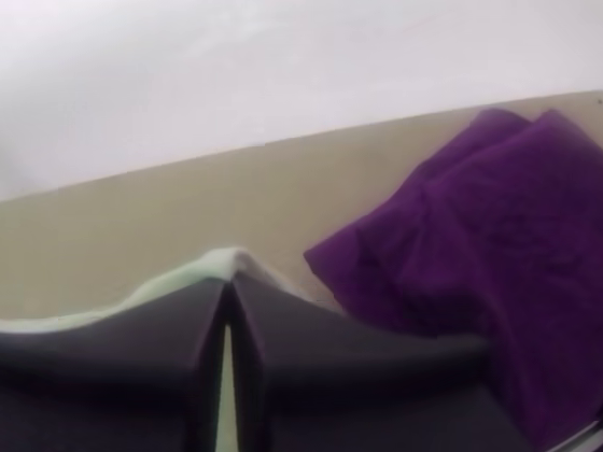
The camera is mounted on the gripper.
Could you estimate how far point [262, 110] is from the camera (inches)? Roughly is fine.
Somewhere near 18 inches.
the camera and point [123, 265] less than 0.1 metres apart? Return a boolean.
false
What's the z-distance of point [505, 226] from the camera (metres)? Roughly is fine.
Looks like 0.18 metres.
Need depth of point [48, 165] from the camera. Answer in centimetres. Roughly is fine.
Its depth is about 56 centimetres.
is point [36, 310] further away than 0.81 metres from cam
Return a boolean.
false
